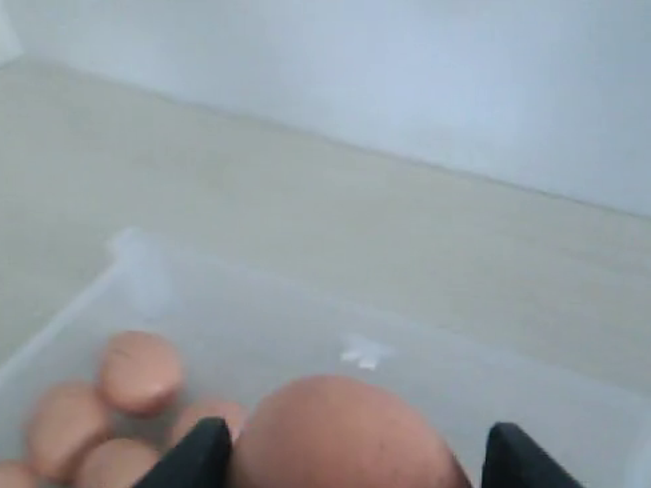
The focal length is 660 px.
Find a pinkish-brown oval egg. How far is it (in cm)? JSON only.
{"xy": [140, 367], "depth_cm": 36.8}
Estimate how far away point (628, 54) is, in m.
0.40
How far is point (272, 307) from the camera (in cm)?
37.8
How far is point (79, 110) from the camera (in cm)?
70.2
